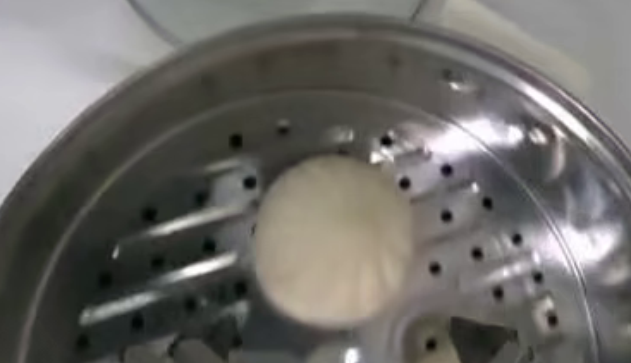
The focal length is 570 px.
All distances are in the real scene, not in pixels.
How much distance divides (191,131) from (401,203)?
0.10 metres

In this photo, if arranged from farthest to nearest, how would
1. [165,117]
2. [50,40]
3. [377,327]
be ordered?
[50,40], [377,327], [165,117]

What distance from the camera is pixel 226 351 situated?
0.861 ft

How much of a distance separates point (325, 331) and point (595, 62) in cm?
38.2

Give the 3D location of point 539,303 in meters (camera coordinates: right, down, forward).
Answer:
(0.115, 0.063, 0.290)

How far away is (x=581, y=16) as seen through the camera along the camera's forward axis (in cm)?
51.3

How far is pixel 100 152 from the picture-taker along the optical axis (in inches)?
8.58

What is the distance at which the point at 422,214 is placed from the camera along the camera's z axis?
289 millimetres

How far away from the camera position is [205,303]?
0.26 m

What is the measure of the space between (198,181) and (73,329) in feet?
0.28

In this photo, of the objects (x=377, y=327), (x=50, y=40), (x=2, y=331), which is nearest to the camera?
(x=2, y=331)

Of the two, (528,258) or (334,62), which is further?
(528,258)

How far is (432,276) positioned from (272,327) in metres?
0.08

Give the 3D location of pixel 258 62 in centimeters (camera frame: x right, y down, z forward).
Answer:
(-2.3, -4.7, 23.0)

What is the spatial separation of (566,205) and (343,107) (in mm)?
119

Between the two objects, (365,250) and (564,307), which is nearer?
(365,250)

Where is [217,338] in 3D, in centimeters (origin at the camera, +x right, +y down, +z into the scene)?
(-4.5, 7.3, 26.2)

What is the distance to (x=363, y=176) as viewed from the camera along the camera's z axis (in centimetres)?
25.3

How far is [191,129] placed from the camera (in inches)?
10.76

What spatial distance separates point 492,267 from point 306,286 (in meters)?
0.10

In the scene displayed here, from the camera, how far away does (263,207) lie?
25.7 centimetres

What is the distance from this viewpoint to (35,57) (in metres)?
0.42
